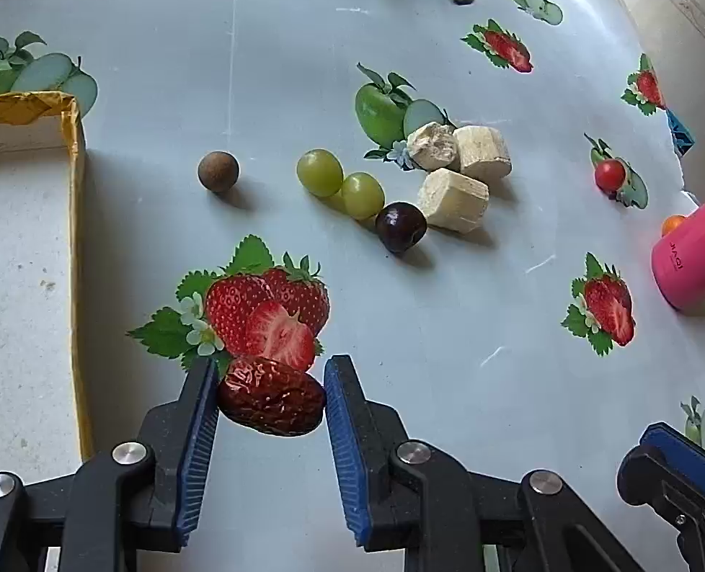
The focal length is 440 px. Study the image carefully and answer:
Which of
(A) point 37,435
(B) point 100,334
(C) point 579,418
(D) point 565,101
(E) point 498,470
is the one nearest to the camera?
(A) point 37,435

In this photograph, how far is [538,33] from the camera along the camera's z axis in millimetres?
432

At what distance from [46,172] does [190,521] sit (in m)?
0.198

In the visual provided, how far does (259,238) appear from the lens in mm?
221

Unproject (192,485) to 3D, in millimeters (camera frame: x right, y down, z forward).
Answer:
(-29, 39, 75)

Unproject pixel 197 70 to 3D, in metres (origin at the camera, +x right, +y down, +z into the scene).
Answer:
(-0.090, -0.130, 0.233)

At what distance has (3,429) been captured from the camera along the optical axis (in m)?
0.135

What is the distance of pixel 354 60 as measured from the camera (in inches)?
11.15

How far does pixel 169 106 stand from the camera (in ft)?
0.729

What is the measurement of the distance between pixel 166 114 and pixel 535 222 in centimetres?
25.8

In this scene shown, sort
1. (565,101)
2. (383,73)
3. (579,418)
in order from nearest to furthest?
1. (579,418)
2. (383,73)
3. (565,101)

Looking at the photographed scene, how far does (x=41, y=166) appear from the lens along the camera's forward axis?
182 millimetres

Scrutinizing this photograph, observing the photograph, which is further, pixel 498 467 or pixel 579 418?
pixel 579 418

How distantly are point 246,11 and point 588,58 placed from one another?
437mm

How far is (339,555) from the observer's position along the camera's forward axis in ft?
0.562

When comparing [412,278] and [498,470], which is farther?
[412,278]

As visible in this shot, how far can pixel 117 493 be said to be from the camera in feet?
0.208

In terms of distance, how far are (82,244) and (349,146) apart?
166 mm

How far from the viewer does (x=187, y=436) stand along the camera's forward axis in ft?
0.272

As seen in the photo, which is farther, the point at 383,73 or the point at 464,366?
the point at 383,73

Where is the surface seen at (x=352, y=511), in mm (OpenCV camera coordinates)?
(2, 43, 77)

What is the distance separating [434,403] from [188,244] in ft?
0.481

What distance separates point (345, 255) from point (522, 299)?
4.75 inches
